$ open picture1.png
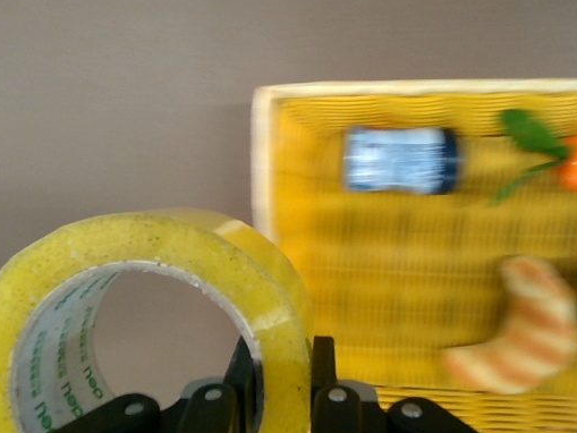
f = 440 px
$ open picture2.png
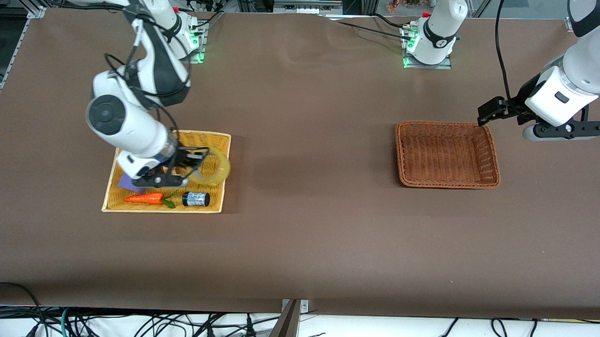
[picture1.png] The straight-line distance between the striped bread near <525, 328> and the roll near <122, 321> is 34.0 centimetres.
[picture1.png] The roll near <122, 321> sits 40.7 centimetres from the camera.
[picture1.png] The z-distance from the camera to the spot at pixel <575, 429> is 33.8 centimetres.
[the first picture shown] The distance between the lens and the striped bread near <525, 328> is 32.6 centimetres.
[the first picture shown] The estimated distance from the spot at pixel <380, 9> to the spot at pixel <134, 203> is 25.4 centimetres.
